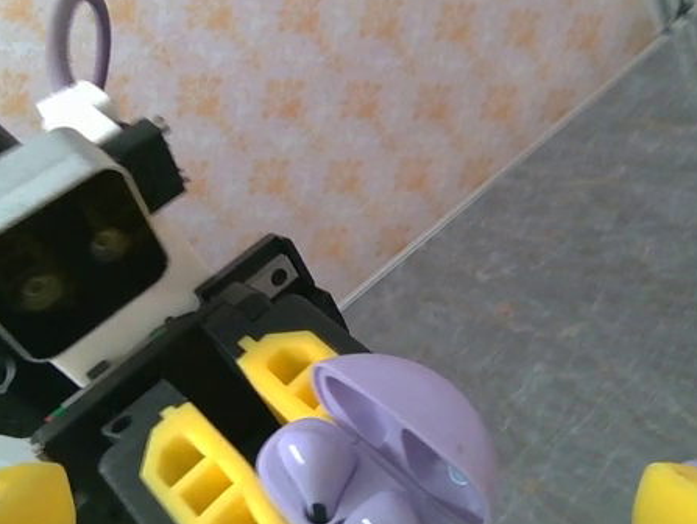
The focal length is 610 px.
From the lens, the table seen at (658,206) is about 57 cm away.
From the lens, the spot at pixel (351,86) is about 72 cm away.
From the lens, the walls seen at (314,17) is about 67 cm away.
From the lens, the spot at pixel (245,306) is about 17 cm away.
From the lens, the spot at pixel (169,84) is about 65 cm away.
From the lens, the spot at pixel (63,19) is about 21 cm away.
